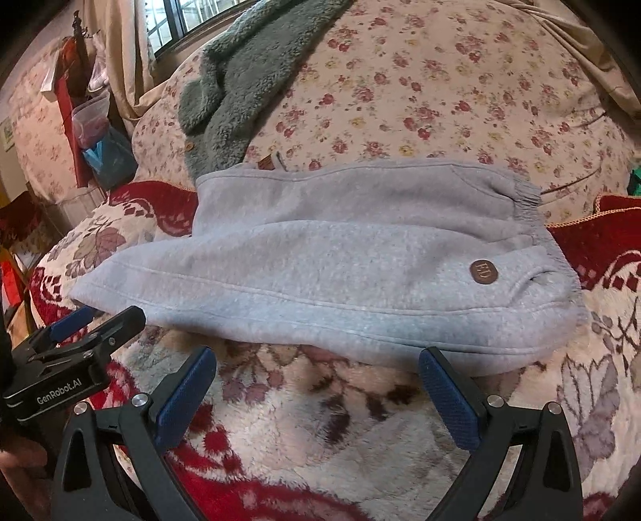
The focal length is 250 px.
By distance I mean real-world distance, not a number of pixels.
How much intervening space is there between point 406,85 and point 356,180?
8.45 inches

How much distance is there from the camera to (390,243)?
0.795ft

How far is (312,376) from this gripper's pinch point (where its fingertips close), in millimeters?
86

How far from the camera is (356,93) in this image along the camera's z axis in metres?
0.356

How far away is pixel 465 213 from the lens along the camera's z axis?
308 mm

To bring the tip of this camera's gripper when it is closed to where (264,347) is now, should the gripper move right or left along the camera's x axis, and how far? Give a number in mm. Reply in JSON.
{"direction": "left", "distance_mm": 50}

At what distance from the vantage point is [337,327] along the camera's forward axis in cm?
20.4

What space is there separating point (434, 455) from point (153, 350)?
306mm

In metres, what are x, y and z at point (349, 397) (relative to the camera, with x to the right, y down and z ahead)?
(0.027, 0.099, 0.181)

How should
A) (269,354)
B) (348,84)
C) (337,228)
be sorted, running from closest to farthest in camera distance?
(269,354)
(337,228)
(348,84)

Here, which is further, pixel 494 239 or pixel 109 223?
pixel 109 223

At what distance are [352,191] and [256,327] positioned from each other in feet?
0.867

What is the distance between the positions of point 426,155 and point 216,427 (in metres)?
0.463

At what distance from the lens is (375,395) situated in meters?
0.178

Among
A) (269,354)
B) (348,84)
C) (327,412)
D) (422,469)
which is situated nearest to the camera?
(422,469)

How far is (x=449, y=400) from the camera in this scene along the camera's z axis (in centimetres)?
7.7

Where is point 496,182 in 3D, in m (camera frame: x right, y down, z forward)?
(0.295, -0.152, 0.303)

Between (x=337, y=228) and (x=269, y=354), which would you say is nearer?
(x=269, y=354)

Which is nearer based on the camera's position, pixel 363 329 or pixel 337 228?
pixel 363 329

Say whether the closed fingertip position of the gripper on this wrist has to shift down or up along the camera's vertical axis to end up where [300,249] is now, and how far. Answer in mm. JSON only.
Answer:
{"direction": "up", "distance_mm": 63}

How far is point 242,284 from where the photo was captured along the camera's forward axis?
0.263 metres

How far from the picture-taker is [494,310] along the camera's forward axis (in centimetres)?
17.4

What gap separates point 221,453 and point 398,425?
0.485 ft

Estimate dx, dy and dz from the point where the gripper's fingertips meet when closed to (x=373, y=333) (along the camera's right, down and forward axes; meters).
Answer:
(0.045, 0.011, 0.062)

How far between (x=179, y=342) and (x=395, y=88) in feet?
1.687

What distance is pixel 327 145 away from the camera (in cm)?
40.6

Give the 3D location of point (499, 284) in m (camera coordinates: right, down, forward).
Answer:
(0.177, 0.009, 0.189)
